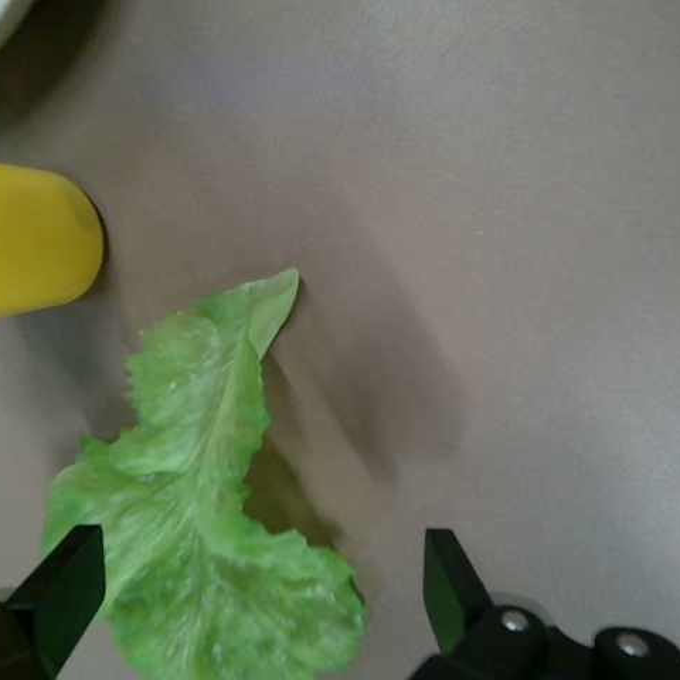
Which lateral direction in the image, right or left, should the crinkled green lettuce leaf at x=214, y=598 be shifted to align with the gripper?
right
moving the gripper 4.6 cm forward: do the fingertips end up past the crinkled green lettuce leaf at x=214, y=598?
yep
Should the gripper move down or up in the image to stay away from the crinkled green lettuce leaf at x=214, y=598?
up
